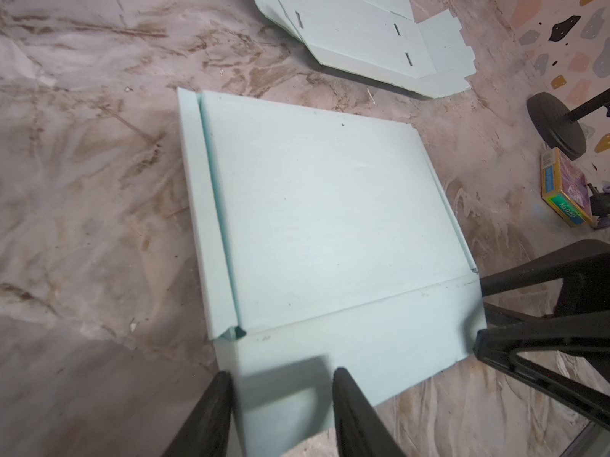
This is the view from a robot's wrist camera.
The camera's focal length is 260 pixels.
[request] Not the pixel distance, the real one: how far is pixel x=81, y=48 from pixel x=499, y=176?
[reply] 40 centimeters.
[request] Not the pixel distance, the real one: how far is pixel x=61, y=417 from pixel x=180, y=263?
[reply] 7 centimeters.
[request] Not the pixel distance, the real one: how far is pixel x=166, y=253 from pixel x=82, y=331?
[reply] 4 centimeters.
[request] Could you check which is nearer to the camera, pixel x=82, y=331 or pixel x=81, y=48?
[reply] Pixel x=82, y=331.
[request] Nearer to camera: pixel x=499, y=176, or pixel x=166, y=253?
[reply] Pixel x=166, y=253.
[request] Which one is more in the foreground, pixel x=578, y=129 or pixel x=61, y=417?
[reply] Pixel x=61, y=417.
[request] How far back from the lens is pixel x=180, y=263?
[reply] 13 centimeters.
